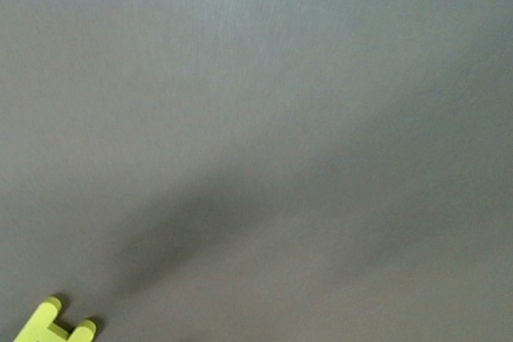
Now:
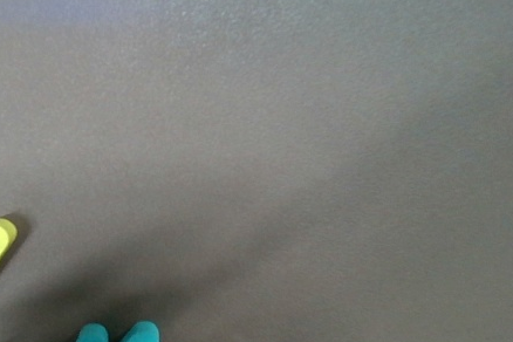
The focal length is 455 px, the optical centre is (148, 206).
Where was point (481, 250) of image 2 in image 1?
[394, 331]
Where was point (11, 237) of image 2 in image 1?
[94, 333]
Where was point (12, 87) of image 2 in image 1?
[92, 243]
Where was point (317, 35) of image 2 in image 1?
[277, 207]
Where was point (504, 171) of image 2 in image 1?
[403, 282]
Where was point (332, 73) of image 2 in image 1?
[288, 228]
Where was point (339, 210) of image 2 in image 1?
[298, 309]
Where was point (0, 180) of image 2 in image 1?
[86, 297]
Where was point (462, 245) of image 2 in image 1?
[380, 328]
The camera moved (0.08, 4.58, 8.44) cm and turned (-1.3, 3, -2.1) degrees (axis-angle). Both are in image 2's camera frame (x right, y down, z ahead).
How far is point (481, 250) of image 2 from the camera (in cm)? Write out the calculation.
Match in image 1: (394, 331)
Lens distortion: small
Corrected for the turn = (394, 331) rotated by (1.3, -3, 2.1) degrees = (358, 325)
Shift in x = 358 - 481 = -123 px
Pixels from centre = 358 - 148 = 210 px
Depth = (focal length · move right - pixels from centre · move ahead) / shift = (455 · 0.08 - 210 · 8.44) / (-123) = (36.4 - 1772.4) / (-123) = -1736 / (-123) = 14.1 cm
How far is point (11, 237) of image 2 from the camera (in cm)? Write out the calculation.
Match in image 1: (94, 333)
Lens distortion: small
Corrected for the turn = (94, 333) rotated by (1.3, -3, 2.1) degrees = (66, 320)
Shift in y = 320 - 237 = 83 px
Pixels from centre = 320 - 206 = 114 px
Depth = (focal length · move down - pixels from centre · move ahead) / shift = (455 · 4.58 - 114 · 8.44) / 83 = (2083.9 - 962.16) / 83 = 1121.74 / 83 = 13.5 cm
